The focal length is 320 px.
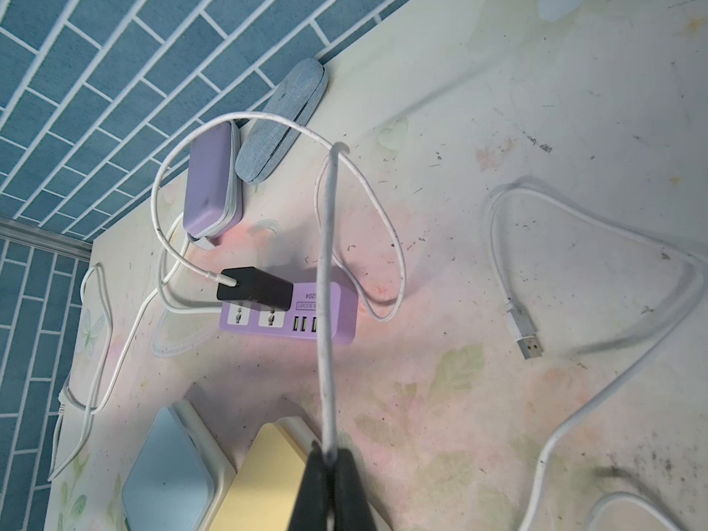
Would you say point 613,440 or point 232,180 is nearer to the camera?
point 613,440

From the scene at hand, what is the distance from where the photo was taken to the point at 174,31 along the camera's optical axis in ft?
1.22

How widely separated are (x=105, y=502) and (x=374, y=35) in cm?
68.8

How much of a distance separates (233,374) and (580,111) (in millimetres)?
394

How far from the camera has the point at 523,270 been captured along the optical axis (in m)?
0.25

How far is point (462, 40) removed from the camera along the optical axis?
0.33 metres

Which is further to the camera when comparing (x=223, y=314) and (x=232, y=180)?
(x=232, y=180)

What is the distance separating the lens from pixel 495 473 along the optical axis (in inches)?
8.62

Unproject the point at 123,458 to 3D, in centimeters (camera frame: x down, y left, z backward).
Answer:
(26.1, 33.5, -42.5)

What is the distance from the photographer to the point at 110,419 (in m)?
0.47

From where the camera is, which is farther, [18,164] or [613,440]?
[18,164]

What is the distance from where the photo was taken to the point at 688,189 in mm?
217

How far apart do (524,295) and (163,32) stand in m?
0.46

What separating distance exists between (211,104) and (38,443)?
2.235ft

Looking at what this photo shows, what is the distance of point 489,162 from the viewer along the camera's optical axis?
0.925 ft

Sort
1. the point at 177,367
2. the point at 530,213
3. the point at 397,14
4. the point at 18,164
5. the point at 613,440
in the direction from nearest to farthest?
the point at 613,440 < the point at 530,213 < the point at 397,14 < the point at 177,367 < the point at 18,164

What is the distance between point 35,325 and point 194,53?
612 millimetres

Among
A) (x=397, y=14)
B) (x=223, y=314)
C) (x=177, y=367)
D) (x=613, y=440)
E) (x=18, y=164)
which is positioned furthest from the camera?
(x=18, y=164)

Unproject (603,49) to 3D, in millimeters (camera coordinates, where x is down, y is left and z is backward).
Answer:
(-149, -183, -265)

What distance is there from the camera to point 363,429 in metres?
0.27

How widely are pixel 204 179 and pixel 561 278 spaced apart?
405 mm

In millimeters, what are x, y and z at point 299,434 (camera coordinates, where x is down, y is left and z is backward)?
(138, 49, -272)

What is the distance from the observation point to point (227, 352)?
37.4cm
